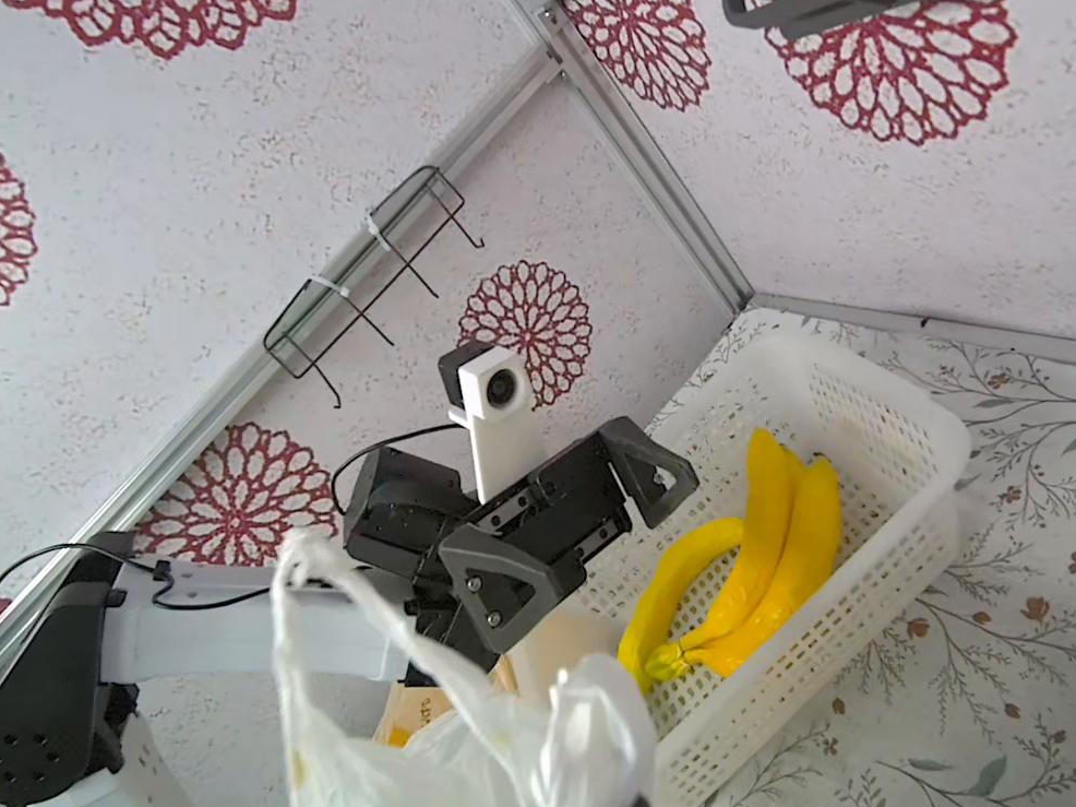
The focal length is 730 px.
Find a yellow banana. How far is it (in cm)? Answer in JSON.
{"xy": [816, 511], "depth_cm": 55.5}
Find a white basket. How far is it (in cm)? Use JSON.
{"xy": [794, 384], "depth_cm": 65.7}
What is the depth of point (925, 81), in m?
0.52
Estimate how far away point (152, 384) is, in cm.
73.0
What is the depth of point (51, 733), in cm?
41.4
